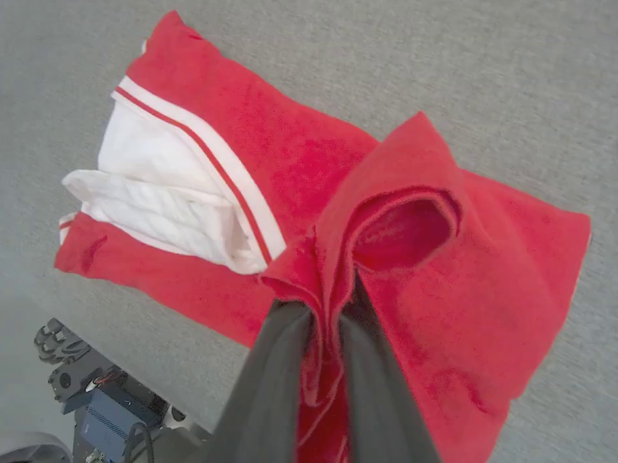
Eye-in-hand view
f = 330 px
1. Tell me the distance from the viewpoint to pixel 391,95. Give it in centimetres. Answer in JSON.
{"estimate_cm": 17.7}
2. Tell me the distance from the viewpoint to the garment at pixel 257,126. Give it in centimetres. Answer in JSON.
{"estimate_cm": 18.9}
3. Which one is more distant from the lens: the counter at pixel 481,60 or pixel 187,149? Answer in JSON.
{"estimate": "pixel 187,149"}
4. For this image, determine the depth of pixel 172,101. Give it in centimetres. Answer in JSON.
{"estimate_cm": 19.8}
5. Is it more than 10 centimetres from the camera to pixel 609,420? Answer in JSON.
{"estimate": true}
